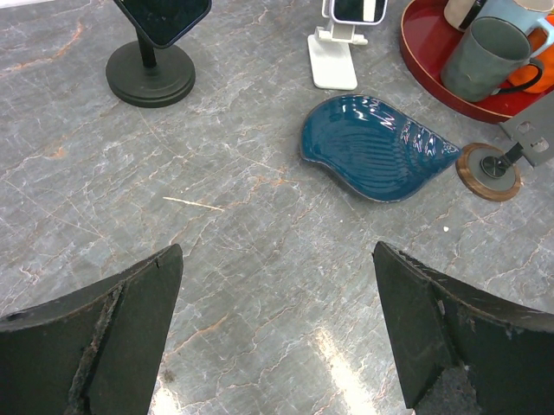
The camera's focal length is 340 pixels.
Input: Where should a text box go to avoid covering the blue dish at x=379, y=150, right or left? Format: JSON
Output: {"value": "left"}
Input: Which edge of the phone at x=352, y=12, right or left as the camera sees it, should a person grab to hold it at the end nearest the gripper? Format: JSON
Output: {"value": "left"}
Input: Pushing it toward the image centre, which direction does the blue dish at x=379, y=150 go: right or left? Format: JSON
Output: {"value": "left"}
